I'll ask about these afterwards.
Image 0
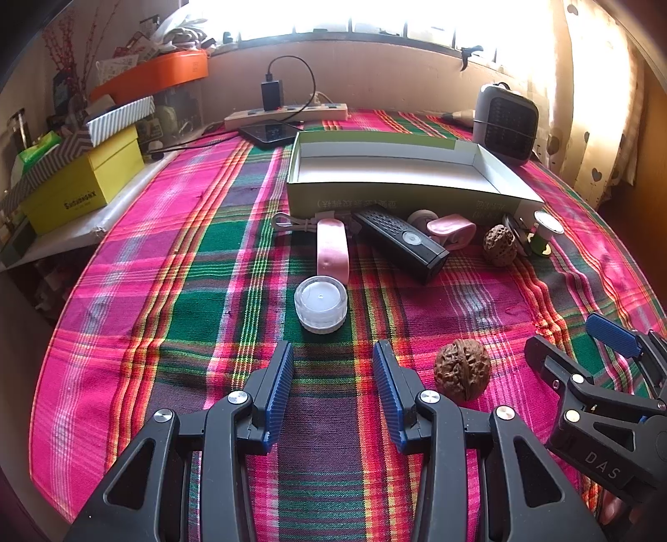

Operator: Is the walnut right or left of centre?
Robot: right
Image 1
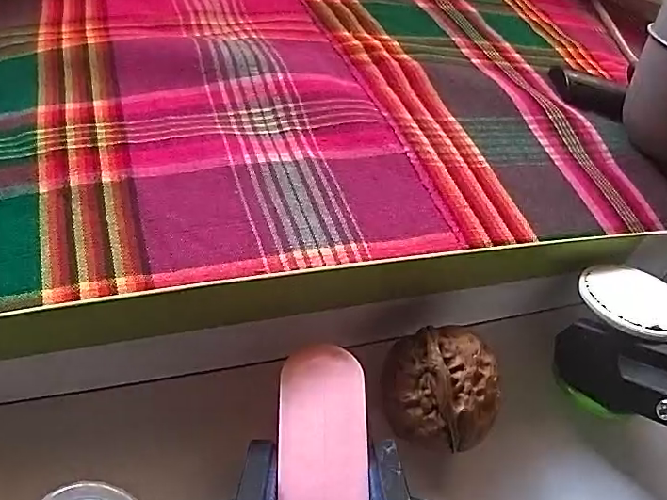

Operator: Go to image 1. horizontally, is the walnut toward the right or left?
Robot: right
